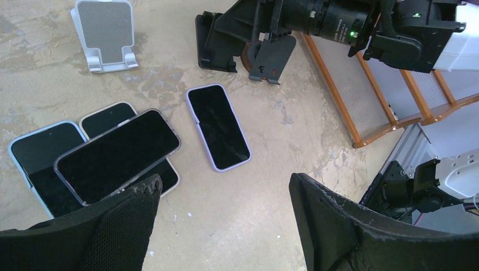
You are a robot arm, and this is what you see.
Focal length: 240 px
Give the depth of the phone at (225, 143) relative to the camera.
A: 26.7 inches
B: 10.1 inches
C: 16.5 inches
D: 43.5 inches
C
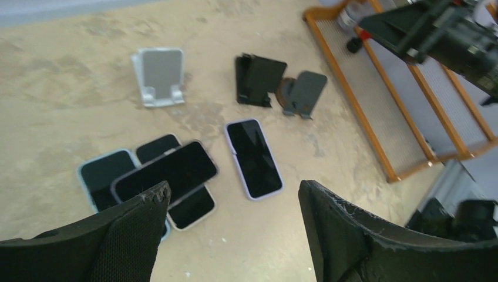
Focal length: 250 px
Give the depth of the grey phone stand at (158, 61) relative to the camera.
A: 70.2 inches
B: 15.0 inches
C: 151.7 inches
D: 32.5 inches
B
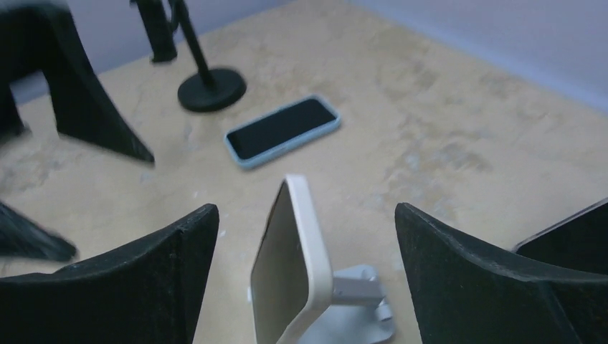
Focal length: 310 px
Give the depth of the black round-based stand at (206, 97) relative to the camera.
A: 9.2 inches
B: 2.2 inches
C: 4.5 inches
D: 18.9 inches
D
